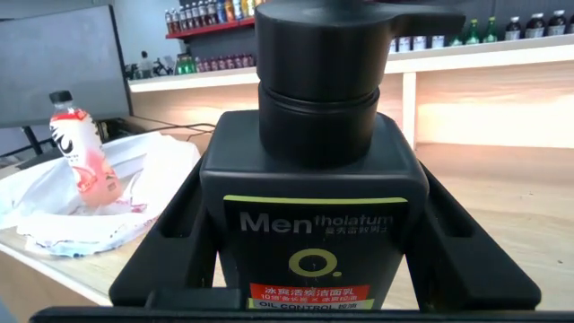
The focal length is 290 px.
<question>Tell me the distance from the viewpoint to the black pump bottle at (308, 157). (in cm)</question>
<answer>Approximately 8.2 cm</answer>
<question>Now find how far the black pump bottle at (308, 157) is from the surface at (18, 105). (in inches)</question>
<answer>Approximately 41.1 in</answer>
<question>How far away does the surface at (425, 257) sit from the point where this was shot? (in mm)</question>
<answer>Approximately 87 mm</answer>
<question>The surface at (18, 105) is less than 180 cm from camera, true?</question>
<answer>Yep</answer>
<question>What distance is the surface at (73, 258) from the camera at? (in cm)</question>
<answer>Approximately 38.8 cm</answer>
